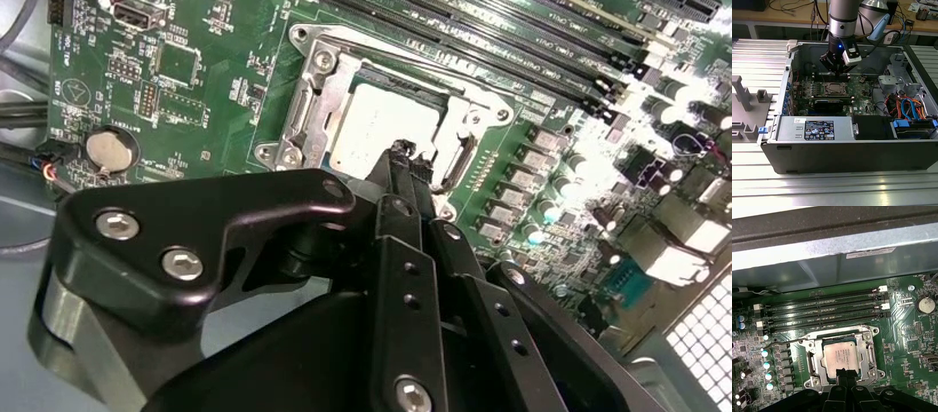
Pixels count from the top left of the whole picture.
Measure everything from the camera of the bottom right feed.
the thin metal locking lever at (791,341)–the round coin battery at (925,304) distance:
7 inches
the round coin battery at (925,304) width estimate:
1 inch
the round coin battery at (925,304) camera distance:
8 inches
